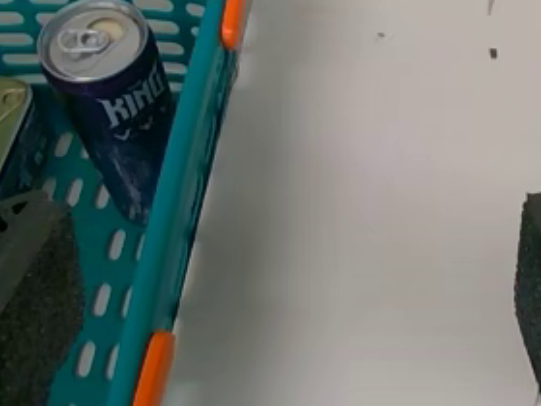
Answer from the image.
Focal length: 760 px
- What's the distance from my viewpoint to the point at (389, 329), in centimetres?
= 31.0
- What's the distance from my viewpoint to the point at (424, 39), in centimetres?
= 37.9
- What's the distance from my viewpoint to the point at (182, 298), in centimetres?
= 32.5
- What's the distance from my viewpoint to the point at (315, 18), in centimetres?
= 39.2
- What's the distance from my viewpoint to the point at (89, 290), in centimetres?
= 48.9
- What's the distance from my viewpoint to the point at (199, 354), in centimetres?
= 31.4
